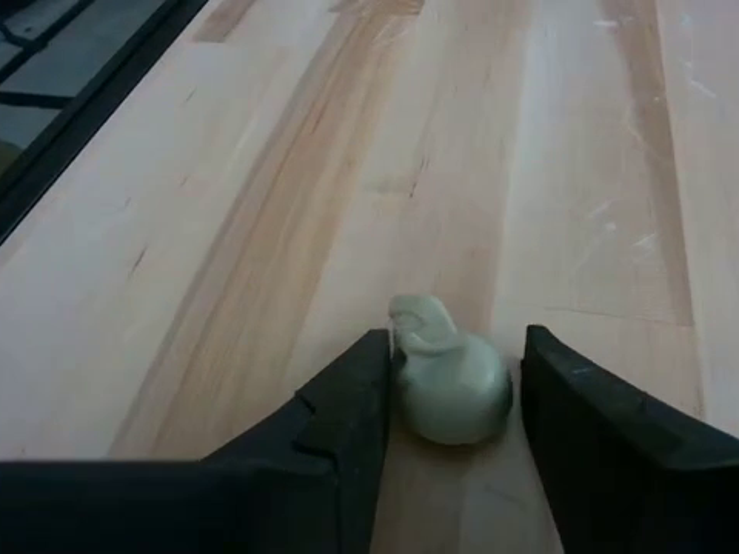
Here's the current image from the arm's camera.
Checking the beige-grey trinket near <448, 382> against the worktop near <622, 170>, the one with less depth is the beige-grey trinket.
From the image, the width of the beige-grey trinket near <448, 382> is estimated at 0.021 m.
